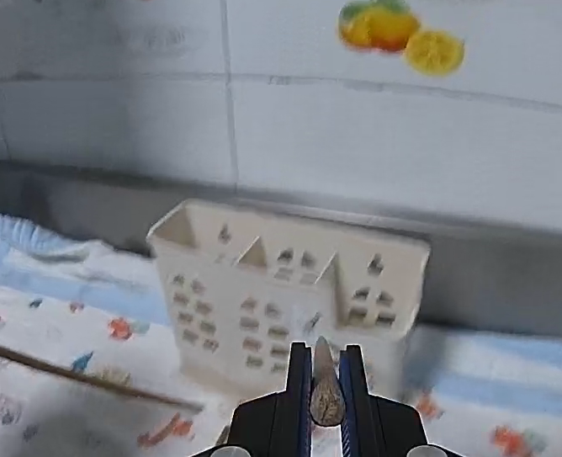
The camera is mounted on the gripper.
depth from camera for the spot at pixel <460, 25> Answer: Approx. 0.351 meters.
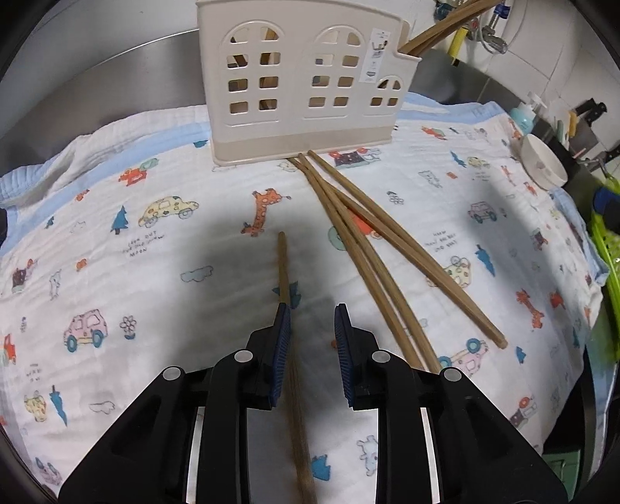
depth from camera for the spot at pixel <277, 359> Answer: Approx. 0.080 meters.
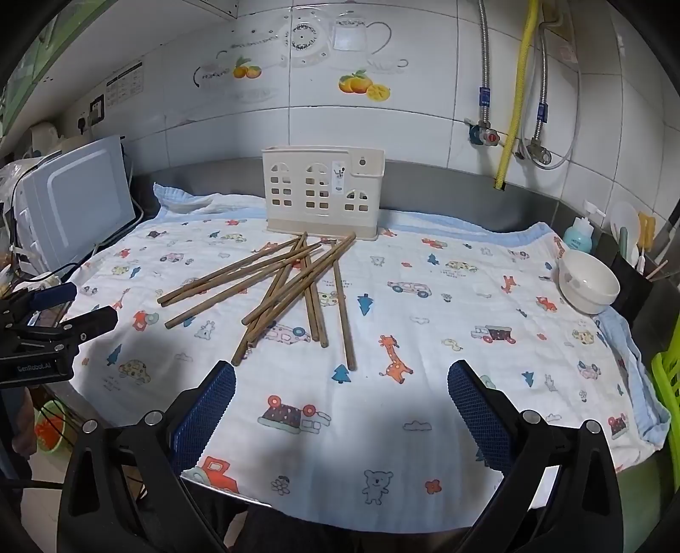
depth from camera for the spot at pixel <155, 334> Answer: Approx. 0.240 meters.
